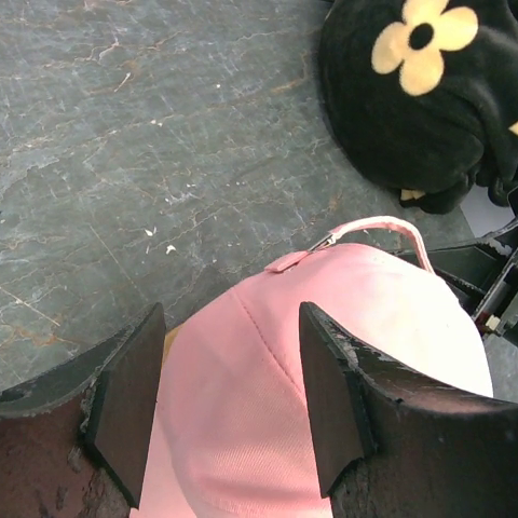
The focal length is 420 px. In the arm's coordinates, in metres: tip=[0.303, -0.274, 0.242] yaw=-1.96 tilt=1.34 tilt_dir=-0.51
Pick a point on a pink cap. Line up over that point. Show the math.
Pink cap: pixel (231, 453)
Spot straight below the gripper: (103, 390)
Error right in the image ≈ 0.021 m
Error up in the image ≈ -0.046 m
Image right, in the arm's axes = (cos(yaw), sin(yaw)) = (cos(-1.96), sin(-1.96)) = (-0.379, -0.925)
Image up, in the arm's axes = (-sin(yaw), cos(yaw)) = (0.925, -0.379)
Move = error right × image right + error up × image up = 0.021 × (-0.379, -0.925) + (-0.046) × (0.925, -0.379) = (-0.051, -0.002) m
New position = tip + move = (0.303, -0.274) + (-0.051, -0.002) = (0.252, -0.276) m
Distance to move = √((-0.051)² + (-0.002)²) = 0.051 m
Lined up already (within 0.02 m)? 0.051 ≥ 0.02, so no
